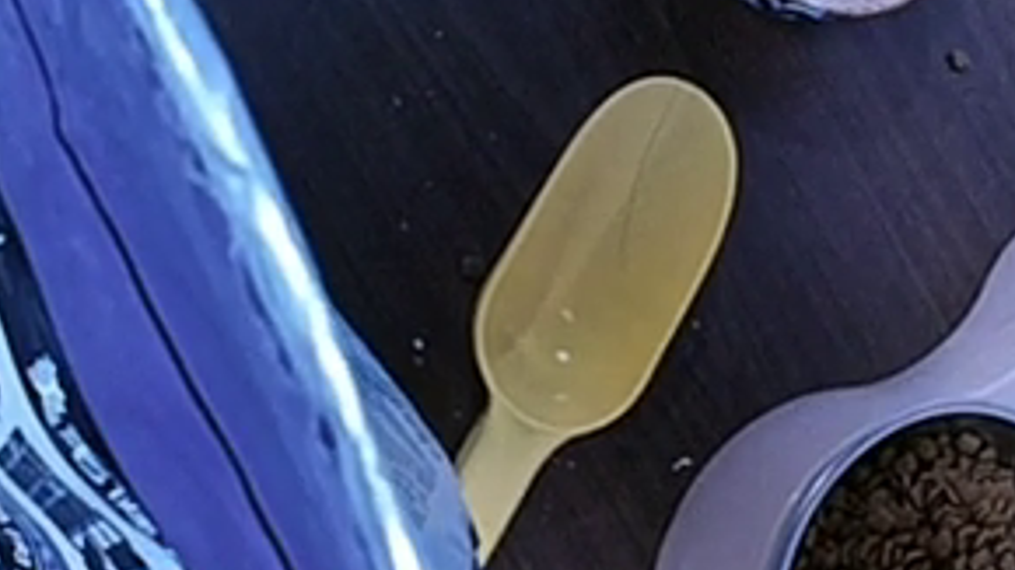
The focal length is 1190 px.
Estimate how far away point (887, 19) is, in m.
0.463
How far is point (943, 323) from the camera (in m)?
0.423
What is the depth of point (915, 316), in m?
0.422
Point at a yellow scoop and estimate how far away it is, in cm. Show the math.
Pixel: (586, 295)
Edges: (498, 270), (656, 360)
Size in the image = sqrt((656 - 498)**2 + (360 - 270)**2) = 182 px
True size ~ 5.8 cm
Depth = focal length * true size / size in the image = 1190 * 5.8 / 182 = 37.9 cm
